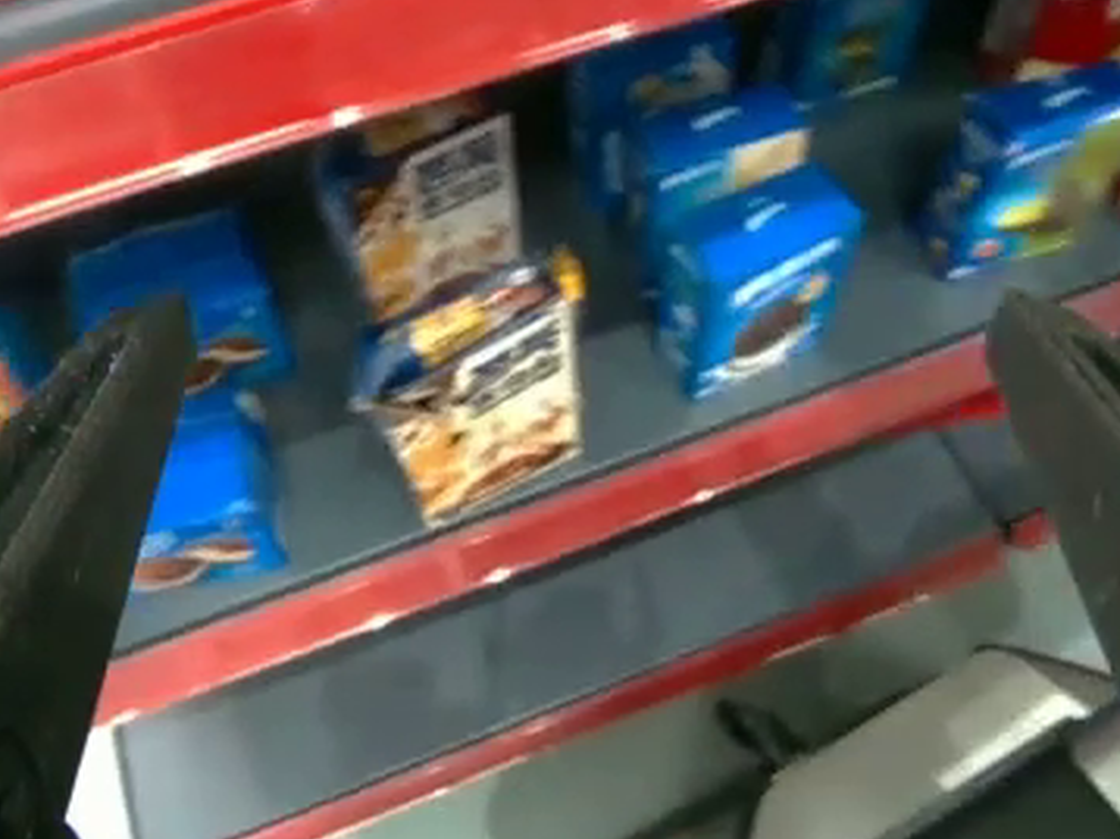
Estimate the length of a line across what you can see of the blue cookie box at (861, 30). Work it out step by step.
Real size ≈ 11.5 cm
Edges: (763, 60), (925, 12)
Size in the image = √((925 − 763)² + (60 − 12)²) = 169 px
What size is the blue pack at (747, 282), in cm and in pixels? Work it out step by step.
Real size ≈ 12.0 cm
Edges: (658, 321), (856, 236)
Size in the image = √((856 − 658)² + (321 − 236)²) = 215 px
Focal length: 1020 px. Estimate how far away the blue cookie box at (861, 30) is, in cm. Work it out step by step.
Depth = focal length × real size ÷ size in the image = 1020 × 11.5 ÷ 169 = 69.4 cm
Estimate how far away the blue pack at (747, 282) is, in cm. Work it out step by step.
Depth = focal length × real size ÷ size in the image = 1020 × 12.0 ÷ 215 = 56.9 cm
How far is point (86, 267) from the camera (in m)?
0.600
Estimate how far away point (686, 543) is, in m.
1.015
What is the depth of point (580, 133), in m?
0.659
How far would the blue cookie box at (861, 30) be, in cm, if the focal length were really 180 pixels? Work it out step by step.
Depth = focal length × real size ÷ size in the image = 180 × 11.5 ÷ 169 = 12.2 cm
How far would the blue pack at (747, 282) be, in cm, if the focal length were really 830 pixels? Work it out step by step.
Depth = focal length × real size ÷ size in the image = 830 × 12.0 ÷ 215 = 46.3 cm
